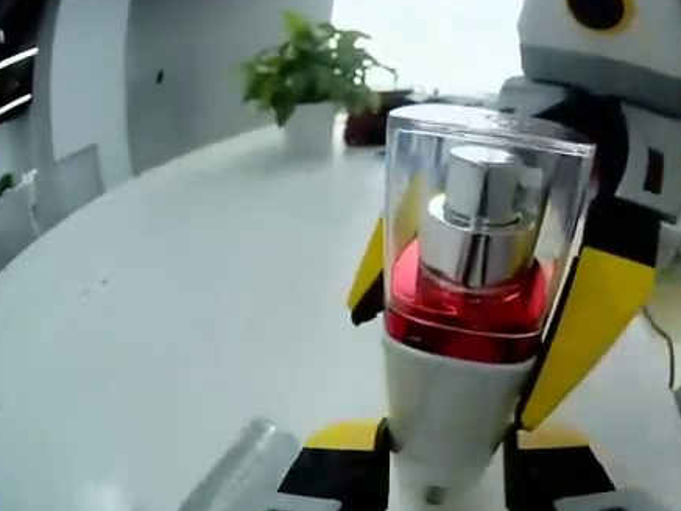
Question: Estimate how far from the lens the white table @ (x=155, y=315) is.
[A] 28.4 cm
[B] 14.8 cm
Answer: [A] 28.4 cm

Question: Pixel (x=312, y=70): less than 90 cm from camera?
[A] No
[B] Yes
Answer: [B] Yes

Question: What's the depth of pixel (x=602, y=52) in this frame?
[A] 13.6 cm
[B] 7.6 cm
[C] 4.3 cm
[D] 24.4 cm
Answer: [B] 7.6 cm

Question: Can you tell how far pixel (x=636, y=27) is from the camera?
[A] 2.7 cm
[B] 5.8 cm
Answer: [B] 5.8 cm

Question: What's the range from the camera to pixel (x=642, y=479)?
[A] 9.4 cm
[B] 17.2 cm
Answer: [A] 9.4 cm

